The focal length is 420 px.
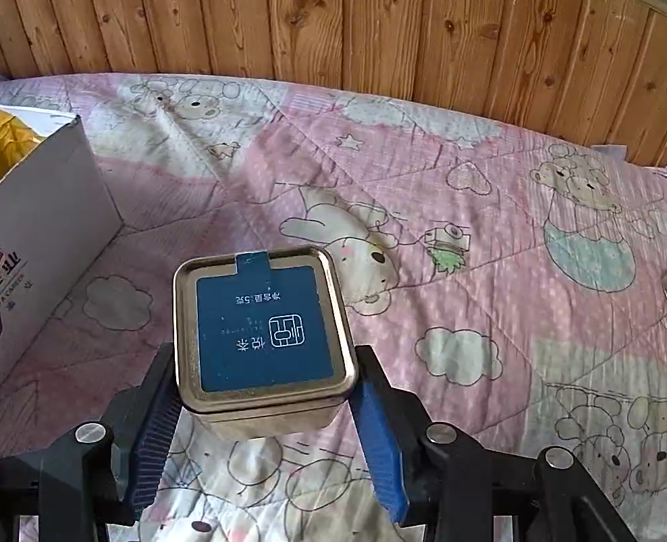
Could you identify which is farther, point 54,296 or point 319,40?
point 319,40

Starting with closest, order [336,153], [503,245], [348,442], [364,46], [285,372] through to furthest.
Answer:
1. [285,372]
2. [348,442]
3. [503,245]
4. [336,153]
5. [364,46]

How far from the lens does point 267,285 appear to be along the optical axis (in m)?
0.117

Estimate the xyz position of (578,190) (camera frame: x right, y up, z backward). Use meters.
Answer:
(0.275, 0.083, -0.397)

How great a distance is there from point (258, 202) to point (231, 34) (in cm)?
26.6

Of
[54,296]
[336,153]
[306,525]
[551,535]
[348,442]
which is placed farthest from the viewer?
[336,153]

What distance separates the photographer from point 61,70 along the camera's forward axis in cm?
53.0

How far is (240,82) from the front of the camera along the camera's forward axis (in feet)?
1.564

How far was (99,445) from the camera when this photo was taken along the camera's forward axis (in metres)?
0.069

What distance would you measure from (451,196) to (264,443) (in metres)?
0.267

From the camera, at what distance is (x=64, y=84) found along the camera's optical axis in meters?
0.486

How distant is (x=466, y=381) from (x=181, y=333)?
0.711 feet

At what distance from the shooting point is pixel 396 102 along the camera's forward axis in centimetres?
46.7

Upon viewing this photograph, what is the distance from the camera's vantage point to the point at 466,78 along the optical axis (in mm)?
443

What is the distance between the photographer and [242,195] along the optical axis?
1.185 ft

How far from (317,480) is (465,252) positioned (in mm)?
213

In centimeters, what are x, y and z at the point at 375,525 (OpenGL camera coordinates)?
(3.0, -14.7, -20.8)

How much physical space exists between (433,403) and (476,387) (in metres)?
0.034

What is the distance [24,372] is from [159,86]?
414 mm

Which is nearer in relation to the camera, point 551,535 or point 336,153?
point 551,535

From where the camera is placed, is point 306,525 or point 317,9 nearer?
point 306,525

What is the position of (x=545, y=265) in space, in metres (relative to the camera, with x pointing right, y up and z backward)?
(0.187, 0.002, -0.332)

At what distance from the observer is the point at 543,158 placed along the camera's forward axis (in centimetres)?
42.5
